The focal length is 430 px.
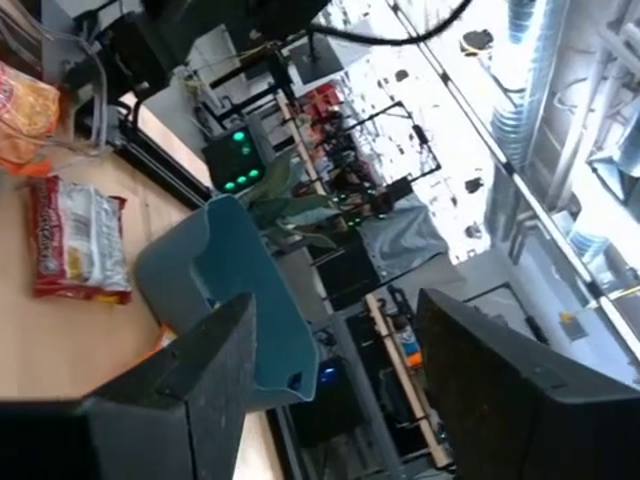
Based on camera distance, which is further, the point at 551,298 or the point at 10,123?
the point at 551,298

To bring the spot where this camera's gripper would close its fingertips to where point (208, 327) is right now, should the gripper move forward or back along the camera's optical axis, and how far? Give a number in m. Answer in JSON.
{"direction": "back", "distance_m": 0.029}

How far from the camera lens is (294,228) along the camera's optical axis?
697 millimetres

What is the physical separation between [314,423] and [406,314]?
107.3 centimetres

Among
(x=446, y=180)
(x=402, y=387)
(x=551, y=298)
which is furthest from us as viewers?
(x=446, y=180)

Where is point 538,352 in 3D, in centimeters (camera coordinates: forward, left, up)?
(7.2, -3.5, -1.8)

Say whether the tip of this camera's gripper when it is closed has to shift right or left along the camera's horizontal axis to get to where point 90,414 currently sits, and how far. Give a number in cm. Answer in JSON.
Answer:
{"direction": "left", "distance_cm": 2.3}

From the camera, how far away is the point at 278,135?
407.2 centimetres

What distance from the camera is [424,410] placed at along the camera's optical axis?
3.013 m

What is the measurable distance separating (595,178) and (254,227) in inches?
134.01

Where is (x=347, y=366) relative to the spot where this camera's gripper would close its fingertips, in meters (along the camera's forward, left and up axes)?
(2.957, -0.184, -0.871)

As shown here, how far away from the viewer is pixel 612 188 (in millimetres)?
3128

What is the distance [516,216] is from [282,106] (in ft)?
8.434

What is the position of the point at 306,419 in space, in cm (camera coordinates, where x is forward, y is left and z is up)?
(299.9, 10.2, -124.7)

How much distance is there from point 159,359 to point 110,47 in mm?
545

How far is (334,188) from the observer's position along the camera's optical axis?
4005 mm

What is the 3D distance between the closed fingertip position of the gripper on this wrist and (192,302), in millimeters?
411

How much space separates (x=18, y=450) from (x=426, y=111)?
4.903 m

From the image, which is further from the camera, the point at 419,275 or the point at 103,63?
the point at 419,275

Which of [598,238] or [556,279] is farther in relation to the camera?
[556,279]

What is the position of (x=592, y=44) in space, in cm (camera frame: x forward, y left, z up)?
(329.7, -202.2, 145.4)

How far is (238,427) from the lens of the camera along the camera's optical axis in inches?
3.31

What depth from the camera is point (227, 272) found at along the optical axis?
2.173 feet

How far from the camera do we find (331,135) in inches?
166.45

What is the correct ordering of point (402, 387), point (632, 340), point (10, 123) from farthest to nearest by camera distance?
point (632, 340) → point (402, 387) → point (10, 123)

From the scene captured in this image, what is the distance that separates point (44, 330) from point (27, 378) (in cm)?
4.7

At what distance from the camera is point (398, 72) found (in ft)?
15.236
